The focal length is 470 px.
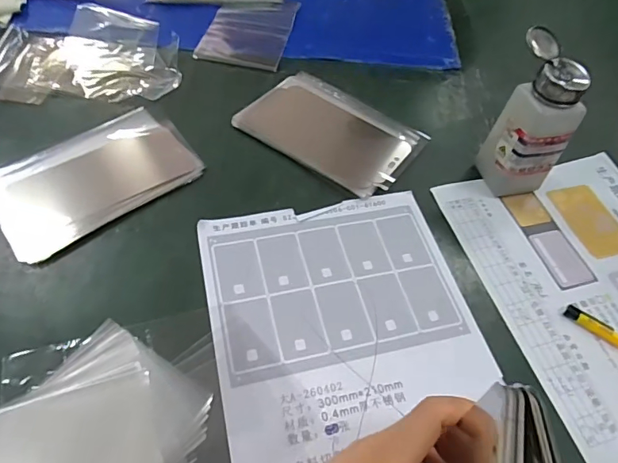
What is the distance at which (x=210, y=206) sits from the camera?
1.407 feet

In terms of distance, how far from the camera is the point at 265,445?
0.315 m

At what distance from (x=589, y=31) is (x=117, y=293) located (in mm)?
713

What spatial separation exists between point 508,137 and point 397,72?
19.7cm

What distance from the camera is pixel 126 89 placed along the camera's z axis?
51.0cm

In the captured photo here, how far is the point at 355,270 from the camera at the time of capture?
1.324 ft

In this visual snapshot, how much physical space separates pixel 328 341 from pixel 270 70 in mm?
340

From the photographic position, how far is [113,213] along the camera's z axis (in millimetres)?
411

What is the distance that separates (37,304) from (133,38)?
0.357 m

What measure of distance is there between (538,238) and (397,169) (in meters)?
0.148

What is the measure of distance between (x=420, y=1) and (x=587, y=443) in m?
0.588

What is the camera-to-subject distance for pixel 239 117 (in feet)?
1.627

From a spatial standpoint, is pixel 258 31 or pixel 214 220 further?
pixel 258 31

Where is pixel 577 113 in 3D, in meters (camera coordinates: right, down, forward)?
(0.229, -0.100, 0.396)

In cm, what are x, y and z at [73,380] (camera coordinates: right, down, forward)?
(-16.7, 10.6, 33.1)

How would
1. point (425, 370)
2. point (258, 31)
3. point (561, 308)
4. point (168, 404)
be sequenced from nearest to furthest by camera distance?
point (168, 404)
point (425, 370)
point (561, 308)
point (258, 31)

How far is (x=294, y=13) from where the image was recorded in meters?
0.623

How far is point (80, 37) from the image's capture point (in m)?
0.558

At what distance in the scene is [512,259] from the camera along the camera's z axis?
423 mm

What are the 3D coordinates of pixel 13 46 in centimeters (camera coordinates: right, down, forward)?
(-33.3, -20.9, 52.4)

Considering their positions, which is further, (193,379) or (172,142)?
(172,142)

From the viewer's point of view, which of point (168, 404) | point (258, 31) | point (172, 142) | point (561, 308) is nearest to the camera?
point (168, 404)

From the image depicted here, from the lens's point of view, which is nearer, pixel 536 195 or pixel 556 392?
pixel 556 392
